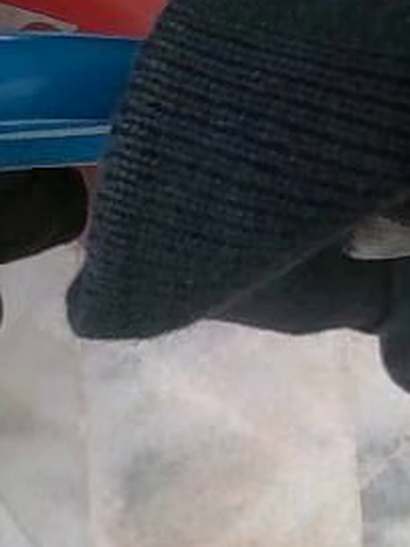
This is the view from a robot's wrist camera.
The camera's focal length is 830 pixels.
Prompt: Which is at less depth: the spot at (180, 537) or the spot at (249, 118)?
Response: The spot at (249, 118).

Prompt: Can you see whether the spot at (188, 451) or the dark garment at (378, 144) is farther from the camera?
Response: The spot at (188, 451).

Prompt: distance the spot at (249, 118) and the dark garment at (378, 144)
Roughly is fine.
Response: 1 centimeter.

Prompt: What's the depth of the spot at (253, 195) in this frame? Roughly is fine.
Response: 6 centimeters.

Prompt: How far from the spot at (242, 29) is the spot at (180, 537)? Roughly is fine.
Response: 91 centimeters.

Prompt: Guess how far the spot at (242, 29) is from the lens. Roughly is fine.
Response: 6 centimeters.

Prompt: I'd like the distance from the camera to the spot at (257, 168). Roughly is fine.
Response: 6 centimeters.

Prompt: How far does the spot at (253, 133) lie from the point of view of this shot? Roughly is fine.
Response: 6 centimeters.

